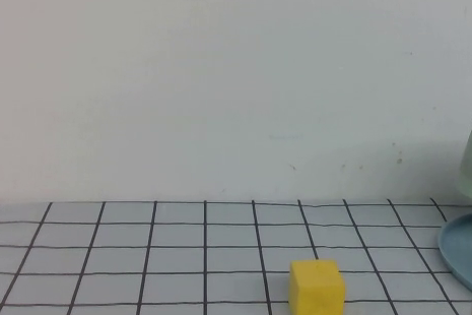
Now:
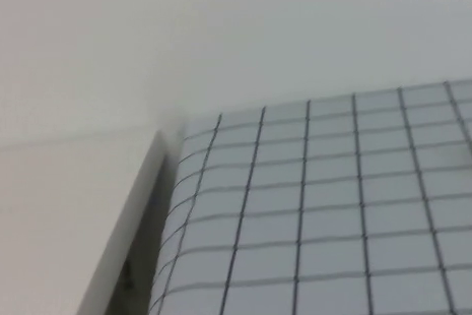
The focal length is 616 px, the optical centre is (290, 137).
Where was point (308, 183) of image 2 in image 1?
[77, 305]
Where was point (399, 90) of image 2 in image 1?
[205, 203]
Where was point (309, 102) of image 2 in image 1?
[104, 203]
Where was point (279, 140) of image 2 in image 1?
[58, 246]
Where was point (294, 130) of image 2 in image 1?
[79, 236]
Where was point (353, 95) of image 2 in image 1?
[156, 201]
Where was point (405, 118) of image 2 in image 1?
[205, 237]
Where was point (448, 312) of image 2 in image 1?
out of view
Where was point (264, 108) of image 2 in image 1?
[50, 204]
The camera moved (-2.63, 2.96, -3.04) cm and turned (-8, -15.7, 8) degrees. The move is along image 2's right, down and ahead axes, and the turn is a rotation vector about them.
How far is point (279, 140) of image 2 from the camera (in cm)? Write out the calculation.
Match in image 1: (58, 246)
Lens distortion: small
Corrected for the turn = (58, 246) rotated by (8, 15.7, -8) degrees = (249, 172)
Disparity in y = 172 - 140 = 32 px
Pixels from centre = 172 - 137 = 35 px
Depth = (focal length × move down - pixels from centre × move ahead) / disparity = (616 × 2.96 - 35 × (-3.04)) / 32 = (1823.36 - (-106.4)) / 32 = 1929.76 / 32 = 60.3 cm
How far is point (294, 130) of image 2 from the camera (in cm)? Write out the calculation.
Match in image 1: (79, 236)
Lens distortion: small
Corrected for the turn = (79, 236) rotated by (8, 15.7, -8) degrees = (266, 161)
Disparity in y = 161 - 130 = 31 px
Pixels from centre = 161 - 137 = 24 px
Depth = (focal length × move down - pixels from centre × move ahead) / disparity = (616 × 2.96 - 24 × (-3.04)) / 31 = (1823.36 - (-72.96)) / 31 = 1896.32 / 31 = 61.2 cm
